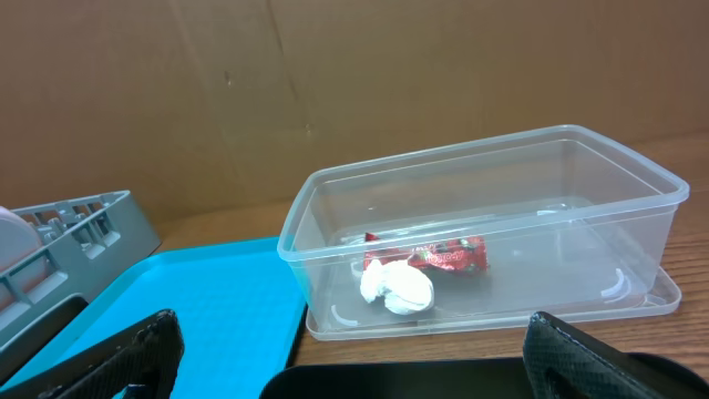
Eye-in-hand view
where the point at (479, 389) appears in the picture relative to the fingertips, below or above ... below
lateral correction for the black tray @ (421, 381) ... right
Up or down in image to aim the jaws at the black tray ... down
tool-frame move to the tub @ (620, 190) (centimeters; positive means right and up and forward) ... 24.6, -5.8, 23.1
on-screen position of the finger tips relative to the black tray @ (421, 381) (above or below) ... above
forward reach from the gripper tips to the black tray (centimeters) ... 10.2
